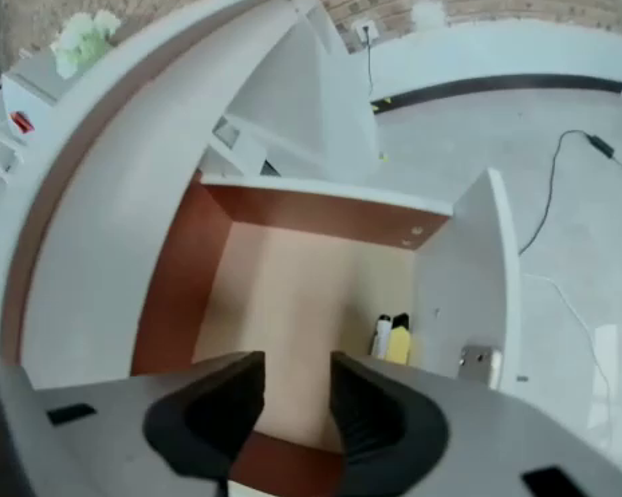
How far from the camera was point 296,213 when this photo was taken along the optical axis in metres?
0.231

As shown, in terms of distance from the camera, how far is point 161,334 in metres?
0.172

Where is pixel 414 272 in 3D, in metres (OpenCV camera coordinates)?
(0.135, 0.031, 0.249)

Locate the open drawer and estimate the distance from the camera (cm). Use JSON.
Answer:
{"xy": [170, 306], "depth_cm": 18.6}

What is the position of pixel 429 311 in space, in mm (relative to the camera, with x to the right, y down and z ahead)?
(125, 65, 193)

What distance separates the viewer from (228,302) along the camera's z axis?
247mm

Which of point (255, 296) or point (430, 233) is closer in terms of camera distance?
point (430, 233)

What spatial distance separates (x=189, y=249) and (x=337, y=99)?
67.0cm

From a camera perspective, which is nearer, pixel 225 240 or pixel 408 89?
pixel 225 240

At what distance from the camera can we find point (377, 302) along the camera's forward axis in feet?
0.788

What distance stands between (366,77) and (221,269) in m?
1.177

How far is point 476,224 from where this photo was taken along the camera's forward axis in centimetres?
14.0

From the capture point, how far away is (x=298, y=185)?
7.41 inches

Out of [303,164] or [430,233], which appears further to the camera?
[303,164]

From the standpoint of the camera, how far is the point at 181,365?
20.1 cm

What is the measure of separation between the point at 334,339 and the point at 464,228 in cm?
18.0

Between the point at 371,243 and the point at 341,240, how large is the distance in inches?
1.60

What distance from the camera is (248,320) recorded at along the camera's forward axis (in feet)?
0.782
